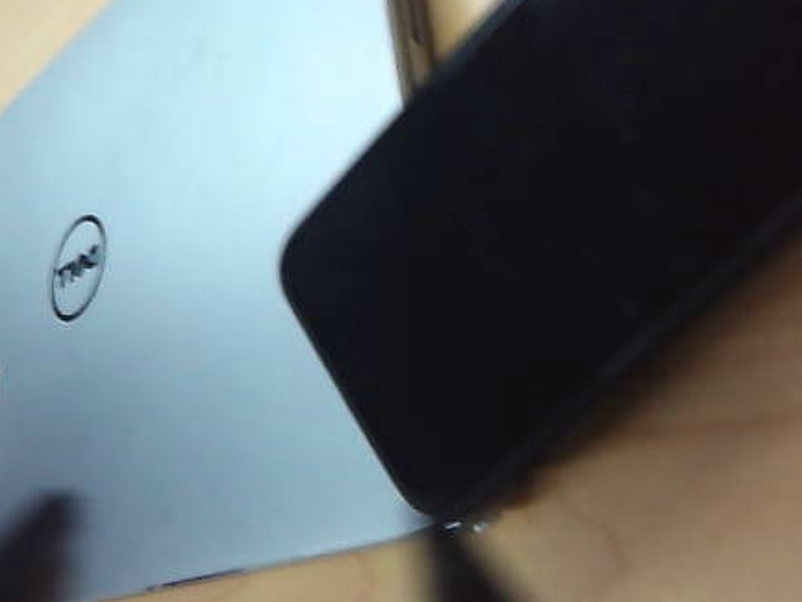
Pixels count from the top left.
Prompt: Sweeping the laptop seen at 121,212 farther from the phone seen at 697,69: fingers go on which side of the laptop seen at 121,212, right or left, in the camera view?
1. right
2. left
Response: 1

Prompt: Scanning upward from the bottom edge of the image, which of the laptop seen at 121,212 or the phone seen at 697,69 do you hit last?
1. the phone
2. the laptop
Response: 1

Prompt: Slicing the image top to bottom at a point between the laptop seen at 121,212 and the phone seen at 697,69, would the phone seen at 697,69 be in the right or left half?
1. left
2. right
Response: 2

Prompt: Using screen coordinates where y increases downward, is the dy needed to move a cursor from the phone seen at 697,69 to the laptop seen at 121,212 positive or negative?
1. positive
2. negative
Response: 1

